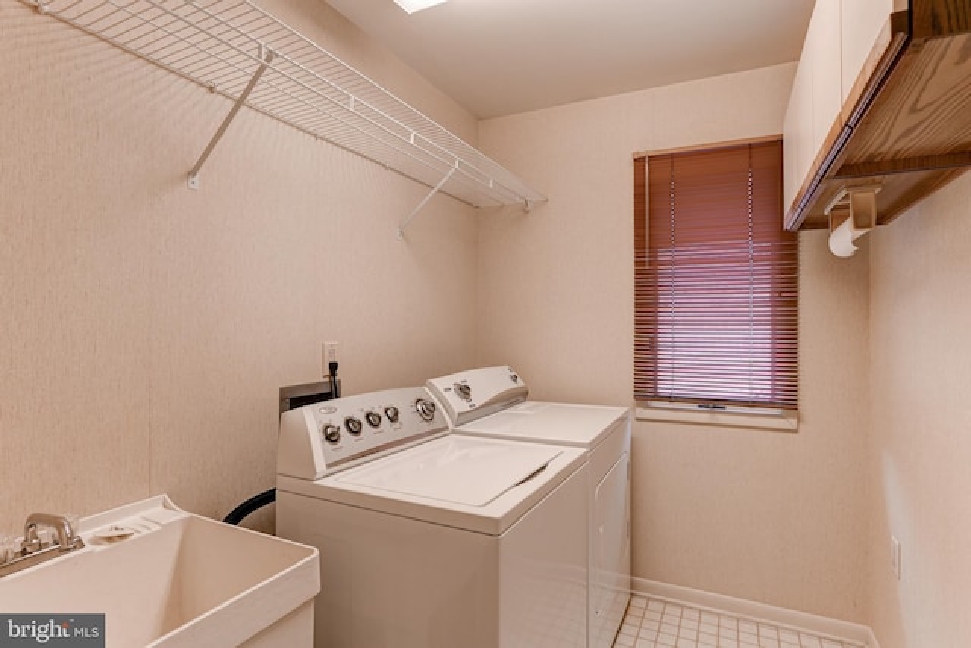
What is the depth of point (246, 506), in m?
1.466
